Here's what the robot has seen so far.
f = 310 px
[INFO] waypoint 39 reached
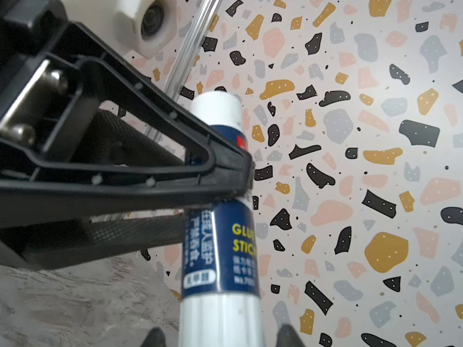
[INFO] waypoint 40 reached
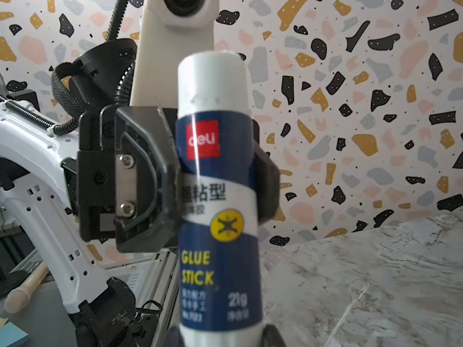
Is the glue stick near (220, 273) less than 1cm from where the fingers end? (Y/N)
N.
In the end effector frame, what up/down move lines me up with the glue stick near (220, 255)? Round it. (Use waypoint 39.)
2cm up.
